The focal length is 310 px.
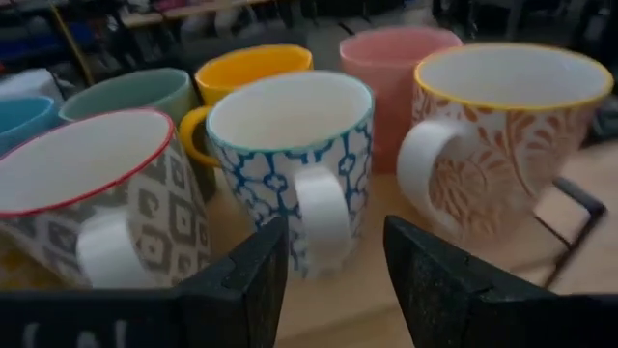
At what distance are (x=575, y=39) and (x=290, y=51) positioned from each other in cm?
293.4

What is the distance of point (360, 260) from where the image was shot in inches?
7.70

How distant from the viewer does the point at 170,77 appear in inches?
9.78

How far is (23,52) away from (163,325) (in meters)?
4.287

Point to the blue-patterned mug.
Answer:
[289, 145]

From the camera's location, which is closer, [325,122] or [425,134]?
[425,134]

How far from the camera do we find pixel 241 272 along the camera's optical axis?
0.066 m

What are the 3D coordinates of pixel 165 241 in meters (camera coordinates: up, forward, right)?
(-0.032, 0.153, -0.072)

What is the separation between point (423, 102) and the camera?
0.158m

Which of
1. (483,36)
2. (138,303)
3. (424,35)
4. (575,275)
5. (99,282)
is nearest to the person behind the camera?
(138,303)

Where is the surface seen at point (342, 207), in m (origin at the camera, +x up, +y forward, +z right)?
(-0.012, 0.128, 0.013)

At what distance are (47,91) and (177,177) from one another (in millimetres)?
2585

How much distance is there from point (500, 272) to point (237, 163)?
10.9cm

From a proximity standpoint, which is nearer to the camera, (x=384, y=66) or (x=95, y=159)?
(x=95, y=159)

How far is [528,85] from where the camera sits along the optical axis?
169 mm

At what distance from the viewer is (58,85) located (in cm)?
229.8

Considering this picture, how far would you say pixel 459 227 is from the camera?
0.638 feet

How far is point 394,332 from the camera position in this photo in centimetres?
18.1
